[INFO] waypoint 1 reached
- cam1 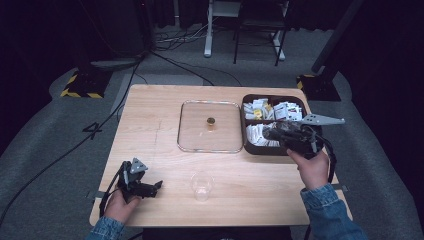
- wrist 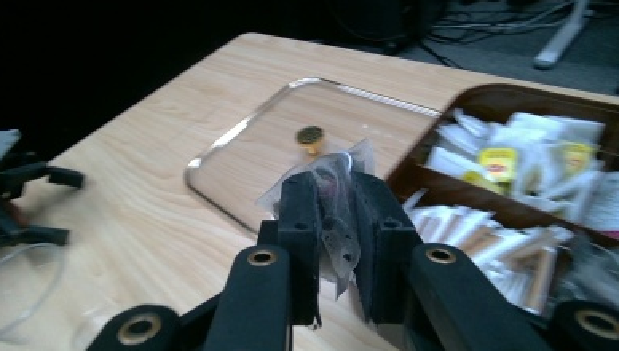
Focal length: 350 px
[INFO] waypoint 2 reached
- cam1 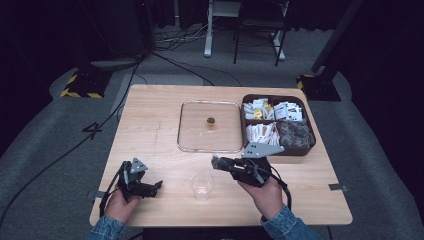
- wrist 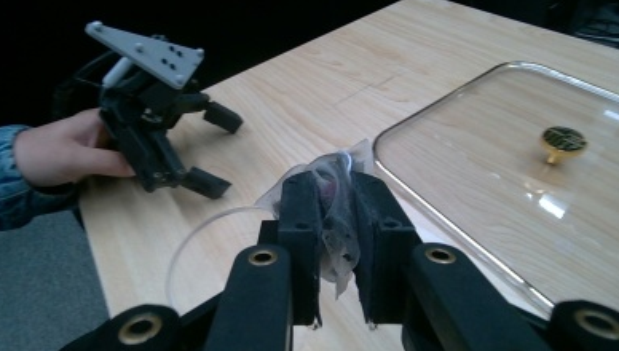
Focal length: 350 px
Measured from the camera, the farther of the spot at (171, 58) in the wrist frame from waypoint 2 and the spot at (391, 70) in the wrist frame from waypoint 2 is the spot at (391, 70) in the wrist frame from waypoint 2.
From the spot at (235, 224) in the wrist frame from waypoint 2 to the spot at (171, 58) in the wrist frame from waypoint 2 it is 15 cm.
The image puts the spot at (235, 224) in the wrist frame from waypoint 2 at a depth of 31 cm.
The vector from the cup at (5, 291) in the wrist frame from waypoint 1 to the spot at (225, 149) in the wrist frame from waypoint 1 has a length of 28 cm.
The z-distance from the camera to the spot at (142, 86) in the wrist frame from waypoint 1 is 106 cm.
